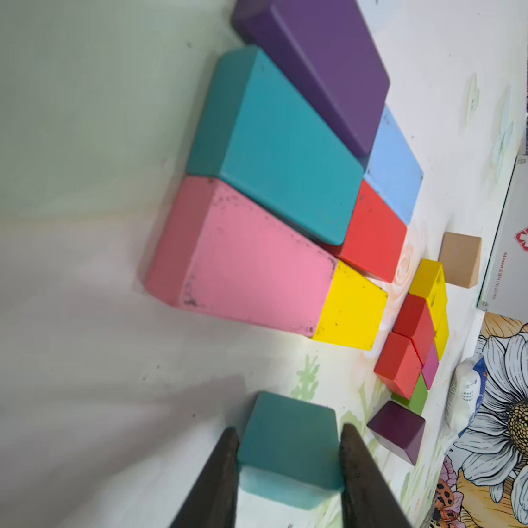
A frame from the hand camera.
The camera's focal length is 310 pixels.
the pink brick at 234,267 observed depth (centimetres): 7.7
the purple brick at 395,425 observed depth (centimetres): 23.1
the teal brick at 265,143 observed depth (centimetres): 7.6
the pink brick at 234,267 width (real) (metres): 0.027
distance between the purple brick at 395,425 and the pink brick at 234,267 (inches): 8.3
